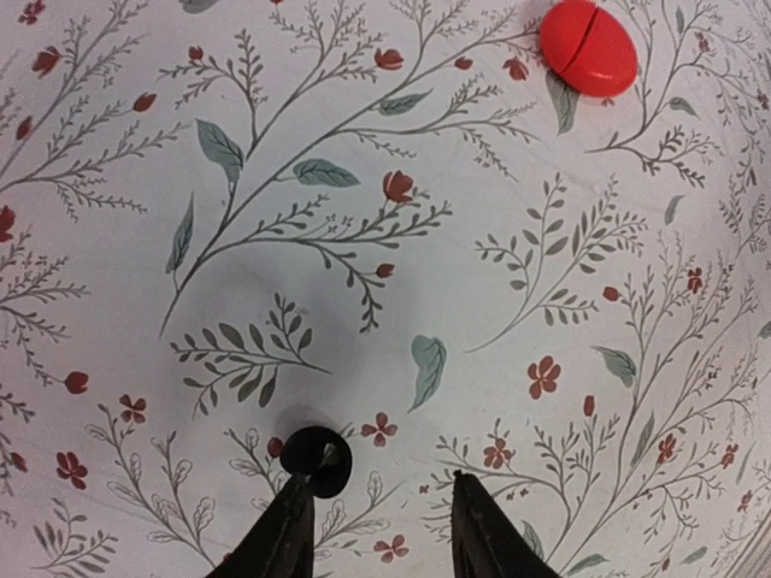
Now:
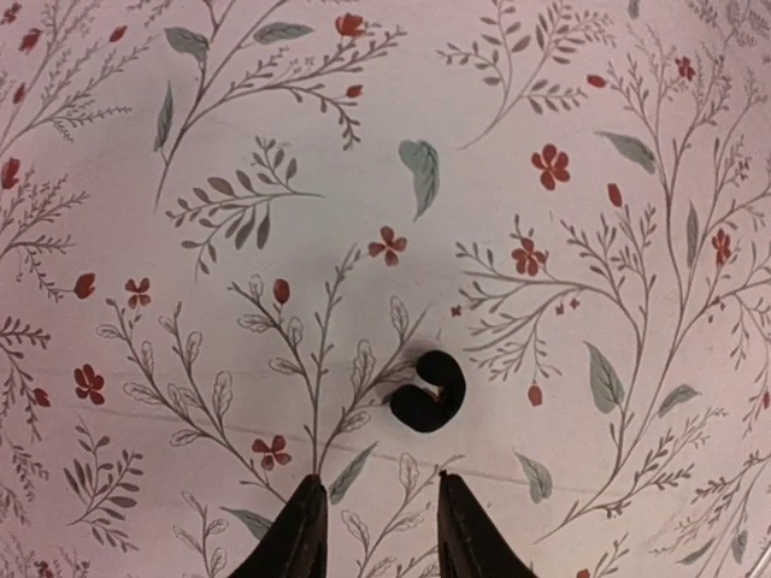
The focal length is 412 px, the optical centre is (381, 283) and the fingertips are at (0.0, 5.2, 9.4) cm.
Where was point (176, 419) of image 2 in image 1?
[155, 522]
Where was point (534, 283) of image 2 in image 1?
[495, 475]
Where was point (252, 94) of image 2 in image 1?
[280, 243]
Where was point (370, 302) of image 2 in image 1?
[352, 472]
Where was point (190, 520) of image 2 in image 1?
out of view
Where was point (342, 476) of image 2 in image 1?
out of view
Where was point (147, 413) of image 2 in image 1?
[127, 510]
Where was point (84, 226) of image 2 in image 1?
[82, 323]
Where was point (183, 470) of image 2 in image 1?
[155, 560]
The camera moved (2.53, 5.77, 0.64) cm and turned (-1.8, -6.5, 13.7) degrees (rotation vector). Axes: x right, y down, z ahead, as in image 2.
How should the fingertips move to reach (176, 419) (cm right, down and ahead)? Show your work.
Match in image 1: (155, 522)
Lens distortion: too large to triangulate
Estimated depth ≈ 13.3 cm
Right of the camera ≈ -7.6 cm
Down from the camera ≈ 5.0 cm
From the fingertips = (right, down, depth) − fingertips = (-7.6, 5.0, 13.3) − (0.0, 5.2, 9.4) = (-7.6, -0.2, 3.9) cm
Would the fingertips close on that exact spot? no
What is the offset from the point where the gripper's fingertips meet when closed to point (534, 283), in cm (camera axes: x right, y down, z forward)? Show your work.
Match in image 1: (495, 475)
Lens distortion: too large to triangulate
Estimated depth ≈ 13.8 cm
Right of the camera ≈ 5.4 cm
Down from the camera ≈ 0.0 cm
From the fingertips = (right, down, depth) − fingertips = (5.4, 0.0, 13.8) − (0.0, 5.2, 9.4) = (5.4, -5.2, 4.4) cm
Would the fingertips close on that exact spot? no
